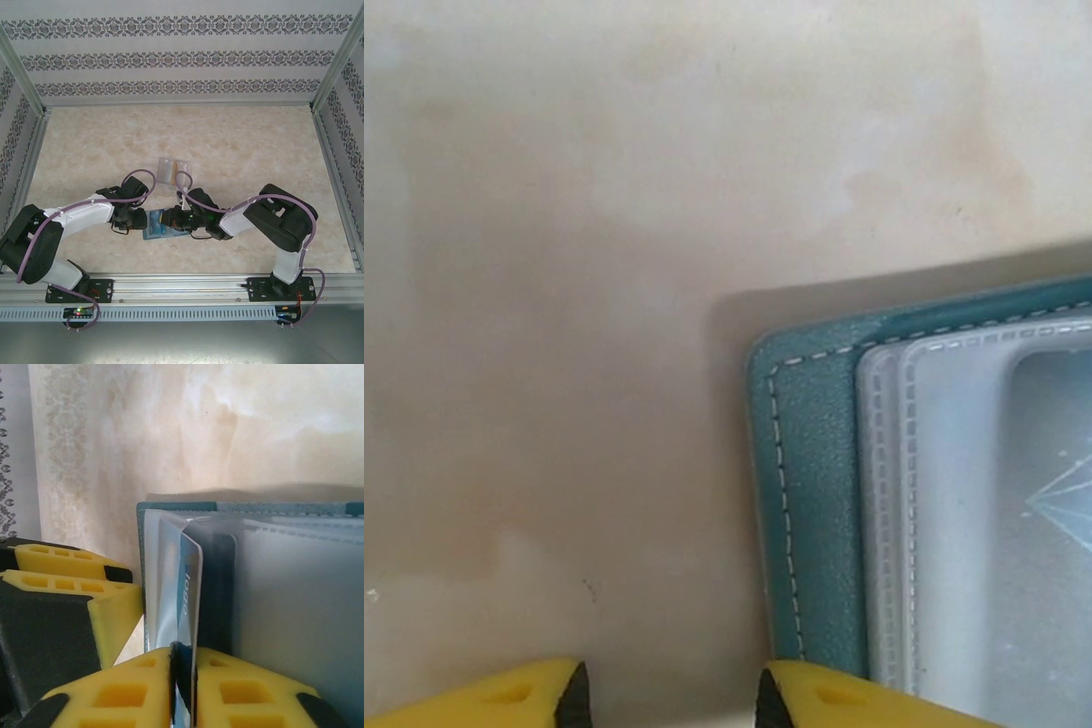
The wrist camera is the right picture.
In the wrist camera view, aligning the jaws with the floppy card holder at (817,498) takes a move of 1.7 cm right and 2.7 cm up.
